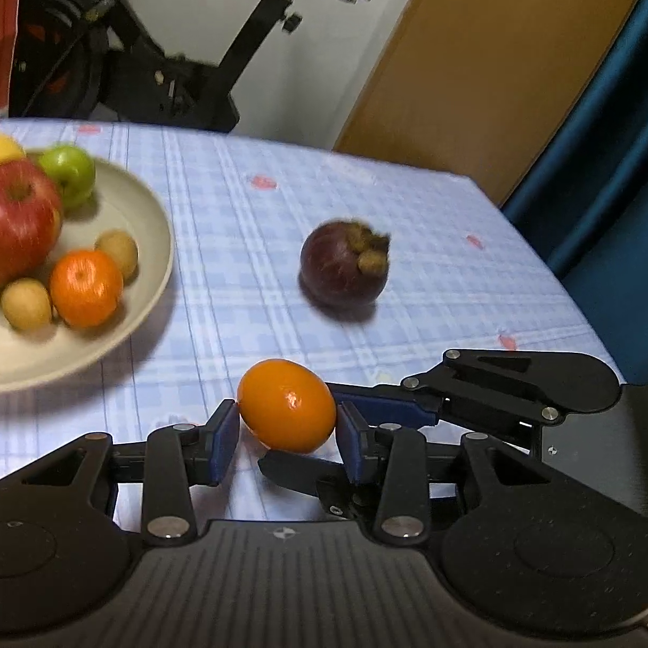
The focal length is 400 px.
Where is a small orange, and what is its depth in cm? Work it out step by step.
Location: (287, 406)
Opposite edges: (249, 369), (323, 443)
Size in pixels = √((323 - 249)² + (443 - 369)²) = 105 px
Actual size ≈ 4.1 cm
Distance from the camera = focal length · actual size / size in pixels = 400 · 4.1 / 105 = 15.6 cm
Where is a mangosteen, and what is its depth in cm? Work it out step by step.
Location: (344, 265)
Opposite edges: (300, 265), (389, 268)
Size in pixels = √((389 - 300)² + (268 - 265)²) = 89 px
Actual size ≈ 5.7 cm
Distance from the camera = focal length · actual size / size in pixels = 400 · 5.7 / 89 = 25.6 cm
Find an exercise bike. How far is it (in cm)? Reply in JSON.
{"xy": [195, 67], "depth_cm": 82.4}
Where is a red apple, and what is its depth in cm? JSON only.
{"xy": [11, 219], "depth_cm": 15.2}
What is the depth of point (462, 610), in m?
0.04
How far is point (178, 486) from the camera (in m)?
0.07
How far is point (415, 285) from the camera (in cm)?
32.5
